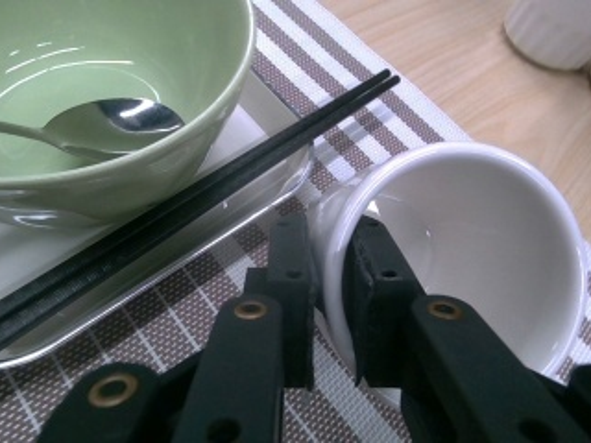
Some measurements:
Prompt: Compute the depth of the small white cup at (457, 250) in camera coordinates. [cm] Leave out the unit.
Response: 15.7

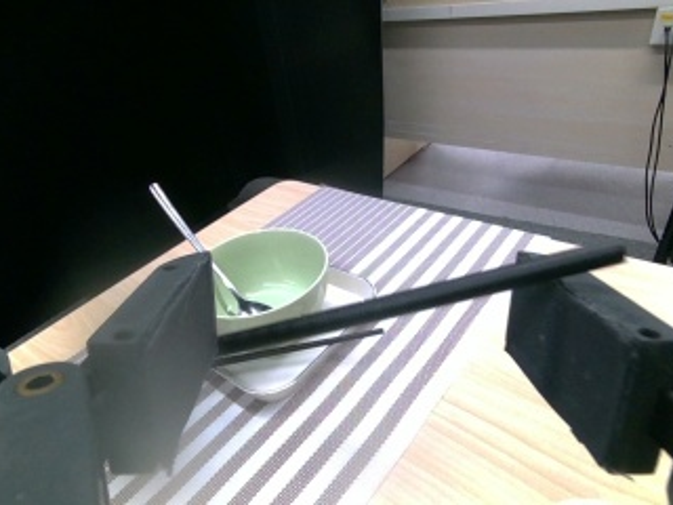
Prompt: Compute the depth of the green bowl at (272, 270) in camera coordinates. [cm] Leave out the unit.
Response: 43.0

